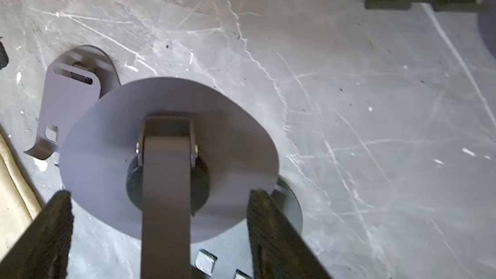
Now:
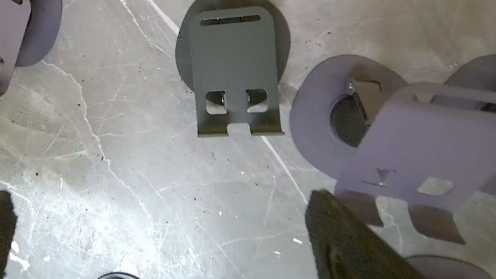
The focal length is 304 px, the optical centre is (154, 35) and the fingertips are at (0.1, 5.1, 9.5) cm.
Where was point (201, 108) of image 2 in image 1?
out of view
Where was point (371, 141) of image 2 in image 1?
out of view
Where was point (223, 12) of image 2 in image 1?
out of view
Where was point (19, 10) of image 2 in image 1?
out of view
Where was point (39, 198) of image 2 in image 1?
[167, 70]
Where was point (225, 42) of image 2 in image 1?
out of view
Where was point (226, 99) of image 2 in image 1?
out of view
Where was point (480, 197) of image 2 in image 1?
out of view
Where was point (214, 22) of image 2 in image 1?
out of view
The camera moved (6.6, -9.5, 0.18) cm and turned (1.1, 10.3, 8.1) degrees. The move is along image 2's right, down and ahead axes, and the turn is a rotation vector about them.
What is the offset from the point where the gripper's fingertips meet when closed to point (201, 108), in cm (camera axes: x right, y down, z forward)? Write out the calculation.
Match in image 1: out of view, so can't triangulate
Depth ≈ 22.6 cm
Right of the camera ≈ 3.5 cm
Down from the camera ≈ 5.1 cm
Offset = (right, down, depth) - fingertips = (3.5, 5.1, 22.6) - (0.1, 5.1, 9.5) = (3.4, 0.0, 13.1) cm
Between the fingers? no
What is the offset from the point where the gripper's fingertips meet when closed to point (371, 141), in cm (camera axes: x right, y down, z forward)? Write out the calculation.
Match in image 1: out of view, so can't triangulate
Depth ≈ 14.9 cm
Right of the camera ≈ 10.6 cm
Down from the camera ≈ 4.8 cm
Offset = (right, down, depth) - fingertips = (10.6, 4.8, 14.9) - (0.1, 5.1, 9.5) = (10.5, -0.3, 5.4) cm
Between the fingers? no
